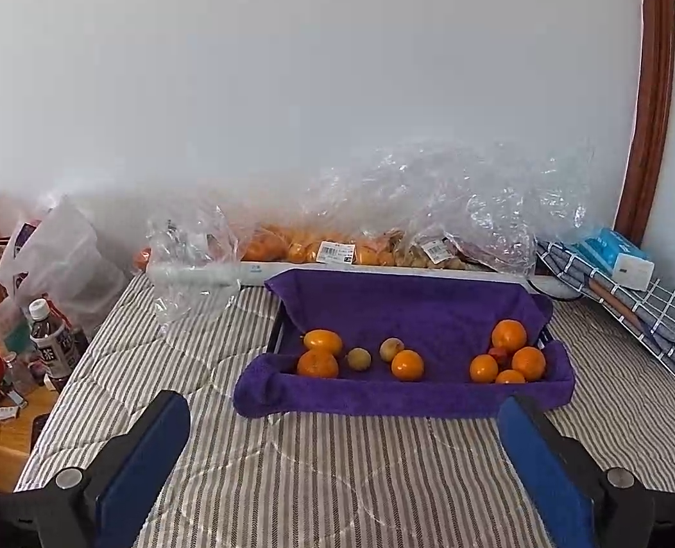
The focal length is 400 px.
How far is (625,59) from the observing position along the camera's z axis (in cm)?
55.6

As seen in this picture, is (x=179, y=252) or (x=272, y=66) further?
(x=272, y=66)

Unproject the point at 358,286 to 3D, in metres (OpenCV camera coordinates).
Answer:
(0.029, 0.017, 0.532)

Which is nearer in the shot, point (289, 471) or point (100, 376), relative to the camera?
point (289, 471)

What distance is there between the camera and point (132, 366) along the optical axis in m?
0.406

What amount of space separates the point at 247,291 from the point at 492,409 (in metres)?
0.365

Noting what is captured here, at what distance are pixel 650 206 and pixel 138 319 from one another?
0.981 metres

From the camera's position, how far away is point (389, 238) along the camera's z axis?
63.6cm

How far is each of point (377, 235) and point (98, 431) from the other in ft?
1.606

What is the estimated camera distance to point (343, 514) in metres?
0.272

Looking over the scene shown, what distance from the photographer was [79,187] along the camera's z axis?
0.626 meters

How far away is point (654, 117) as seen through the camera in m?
0.576

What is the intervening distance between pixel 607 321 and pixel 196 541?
619 mm

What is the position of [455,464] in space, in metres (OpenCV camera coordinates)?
(0.107, 0.172, 0.316)

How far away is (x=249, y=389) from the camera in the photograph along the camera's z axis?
0.356 meters

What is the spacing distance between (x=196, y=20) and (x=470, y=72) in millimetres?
465

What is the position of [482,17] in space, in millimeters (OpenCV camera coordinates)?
(242, -437, 534)

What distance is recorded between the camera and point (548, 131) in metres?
0.632

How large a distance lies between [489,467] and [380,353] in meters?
0.181

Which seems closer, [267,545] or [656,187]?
[267,545]

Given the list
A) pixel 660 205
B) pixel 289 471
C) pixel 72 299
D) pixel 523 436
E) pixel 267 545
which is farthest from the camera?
pixel 660 205

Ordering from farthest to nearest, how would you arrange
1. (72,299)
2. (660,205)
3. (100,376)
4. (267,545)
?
1. (660,205)
2. (72,299)
3. (100,376)
4. (267,545)

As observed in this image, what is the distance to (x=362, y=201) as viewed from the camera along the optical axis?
0.644 meters
